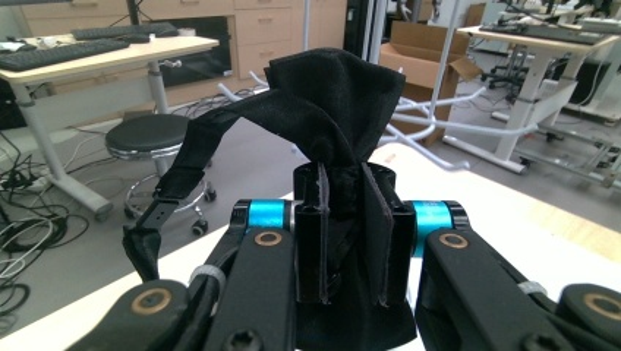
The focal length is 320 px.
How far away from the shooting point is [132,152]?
1033 millimetres

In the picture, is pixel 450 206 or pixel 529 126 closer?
pixel 450 206

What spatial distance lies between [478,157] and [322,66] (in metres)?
2.228

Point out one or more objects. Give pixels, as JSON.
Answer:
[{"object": "strap", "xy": [182, 171]}]

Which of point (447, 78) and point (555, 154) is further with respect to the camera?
point (555, 154)

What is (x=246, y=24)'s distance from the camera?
261.1cm

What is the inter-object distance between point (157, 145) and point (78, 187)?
2.158ft

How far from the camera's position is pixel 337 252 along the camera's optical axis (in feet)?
0.299

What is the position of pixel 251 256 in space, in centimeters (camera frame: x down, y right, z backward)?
(1.7, -1.2, -6.5)

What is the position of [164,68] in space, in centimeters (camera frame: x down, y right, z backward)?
(-78.8, -106.6, -231.0)

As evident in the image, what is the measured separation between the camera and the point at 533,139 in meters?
2.247

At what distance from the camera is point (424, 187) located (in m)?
0.512

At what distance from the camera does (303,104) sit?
0.329 feet

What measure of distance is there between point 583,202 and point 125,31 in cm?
242.8

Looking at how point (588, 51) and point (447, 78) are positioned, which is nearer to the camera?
point (588, 51)

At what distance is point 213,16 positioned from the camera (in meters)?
2.419

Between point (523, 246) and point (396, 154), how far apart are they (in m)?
0.290

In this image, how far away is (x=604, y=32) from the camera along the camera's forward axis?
5.153 feet
